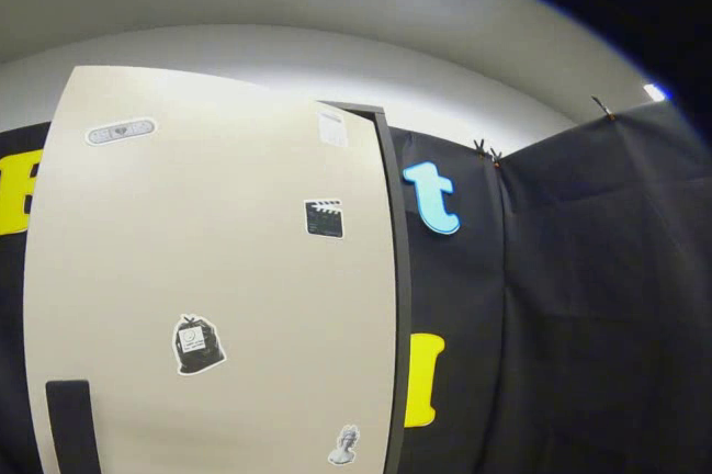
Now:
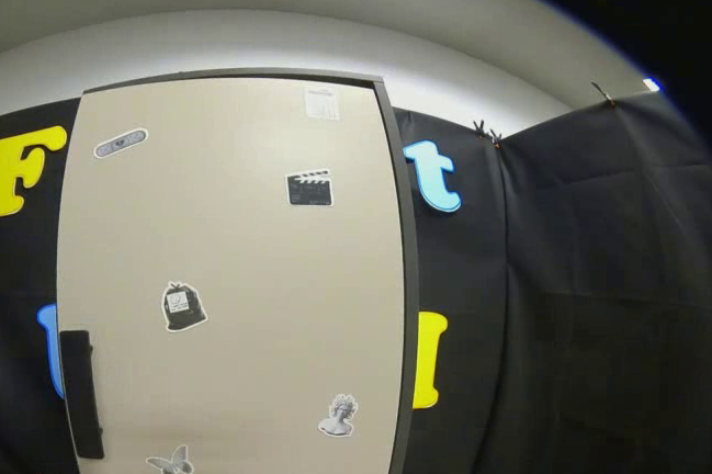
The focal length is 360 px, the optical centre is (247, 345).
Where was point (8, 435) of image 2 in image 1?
[14, 447]
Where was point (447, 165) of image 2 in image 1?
[446, 186]
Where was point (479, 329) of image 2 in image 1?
[476, 350]
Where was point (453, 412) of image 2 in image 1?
[449, 430]
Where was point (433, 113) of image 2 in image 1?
[435, 133]
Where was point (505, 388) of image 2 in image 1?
[501, 406]
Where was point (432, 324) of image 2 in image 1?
[429, 345]
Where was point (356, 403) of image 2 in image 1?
[358, 431]
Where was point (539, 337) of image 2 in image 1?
[534, 356]
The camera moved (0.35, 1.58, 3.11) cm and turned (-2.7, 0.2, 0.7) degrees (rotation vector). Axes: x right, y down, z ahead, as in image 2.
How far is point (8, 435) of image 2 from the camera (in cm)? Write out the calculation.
Same point in image 1: (14, 447)
Lens distortion: too large to triangulate
Depth by eye ~ 79.4 cm
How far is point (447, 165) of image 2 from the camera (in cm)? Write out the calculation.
Same point in image 1: (446, 186)
Lens distortion: too large to triangulate
Depth by eye ~ 89.4 cm
